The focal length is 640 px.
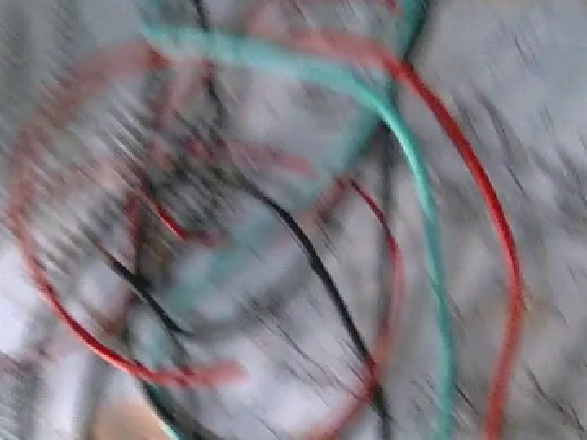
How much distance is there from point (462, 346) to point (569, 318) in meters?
0.029

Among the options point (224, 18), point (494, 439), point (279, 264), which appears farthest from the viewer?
point (224, 18)

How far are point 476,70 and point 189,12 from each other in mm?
93

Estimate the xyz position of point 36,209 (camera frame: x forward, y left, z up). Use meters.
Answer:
(0.211, 0.086, 0.003)

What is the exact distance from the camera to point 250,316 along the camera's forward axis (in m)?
0.188

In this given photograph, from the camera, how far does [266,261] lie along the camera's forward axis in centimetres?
19.1

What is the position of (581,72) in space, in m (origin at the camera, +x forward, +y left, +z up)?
(0.184, -0.080, 0.041)

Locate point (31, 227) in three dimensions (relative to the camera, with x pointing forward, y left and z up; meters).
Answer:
(0.210, 0.087, -0.003)

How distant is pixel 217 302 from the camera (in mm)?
191

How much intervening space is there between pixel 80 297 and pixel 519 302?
13.3 centimetres

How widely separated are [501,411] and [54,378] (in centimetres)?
13.6

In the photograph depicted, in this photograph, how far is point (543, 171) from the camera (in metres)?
0.180

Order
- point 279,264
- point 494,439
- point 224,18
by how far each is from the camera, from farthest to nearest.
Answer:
point 224,18
point 279,264
point 494,439

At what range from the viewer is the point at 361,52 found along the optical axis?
0.652 ft

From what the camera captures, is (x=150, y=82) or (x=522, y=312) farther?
(x=150, y=82)

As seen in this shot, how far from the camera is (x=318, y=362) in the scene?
181 mm

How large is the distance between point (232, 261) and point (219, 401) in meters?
0.042

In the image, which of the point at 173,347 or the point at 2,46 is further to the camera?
the point at 2,46

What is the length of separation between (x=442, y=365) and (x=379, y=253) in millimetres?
36

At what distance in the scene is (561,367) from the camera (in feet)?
0.550

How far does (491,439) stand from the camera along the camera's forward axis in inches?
6.58

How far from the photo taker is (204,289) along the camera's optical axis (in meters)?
0.193

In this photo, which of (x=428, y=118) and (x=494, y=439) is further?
(x=428, y=118)
